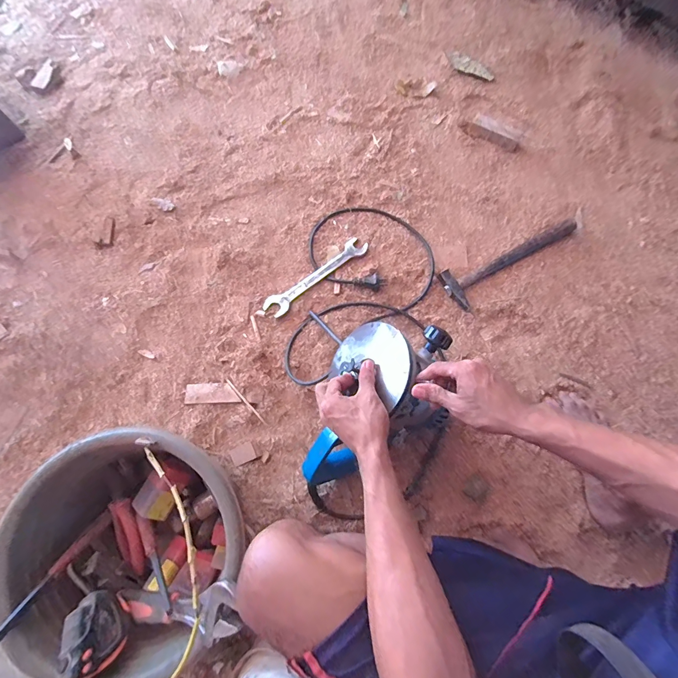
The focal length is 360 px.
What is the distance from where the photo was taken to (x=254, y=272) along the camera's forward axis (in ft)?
2.38

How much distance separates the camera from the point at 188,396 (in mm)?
654

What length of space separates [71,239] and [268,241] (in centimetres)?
41.5

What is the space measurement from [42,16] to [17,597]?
1335mm

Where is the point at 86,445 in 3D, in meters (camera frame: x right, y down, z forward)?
(-0.318, 0.134, 0.457)

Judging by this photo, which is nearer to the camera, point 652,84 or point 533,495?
point 533,495

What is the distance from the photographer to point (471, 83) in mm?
874

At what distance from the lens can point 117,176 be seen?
0.80 meters

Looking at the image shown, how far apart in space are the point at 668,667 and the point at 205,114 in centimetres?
115.9

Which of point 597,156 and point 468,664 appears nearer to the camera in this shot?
point 468,664

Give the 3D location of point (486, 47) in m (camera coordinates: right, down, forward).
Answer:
(0.372, -0.735, 0.911)

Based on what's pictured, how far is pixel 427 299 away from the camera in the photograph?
2.323ft

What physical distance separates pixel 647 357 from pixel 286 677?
0.76 meters

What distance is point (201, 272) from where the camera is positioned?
729 millimetres

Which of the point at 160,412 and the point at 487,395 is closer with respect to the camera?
the point at 487,395

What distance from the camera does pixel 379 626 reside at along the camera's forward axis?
32.2cm

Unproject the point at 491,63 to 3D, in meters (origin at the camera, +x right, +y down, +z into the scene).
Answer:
(0.378, -0.686, 0.900)

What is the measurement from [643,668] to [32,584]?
0.64m

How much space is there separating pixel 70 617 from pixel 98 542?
134 mm

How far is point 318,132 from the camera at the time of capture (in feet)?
2.75

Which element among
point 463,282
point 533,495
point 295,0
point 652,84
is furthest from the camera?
point 295,0

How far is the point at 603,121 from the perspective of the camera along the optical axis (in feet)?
2.75

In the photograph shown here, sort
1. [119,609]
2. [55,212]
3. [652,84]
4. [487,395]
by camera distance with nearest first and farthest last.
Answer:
[487,395] → [119,609] → [55,212] → [652,84]
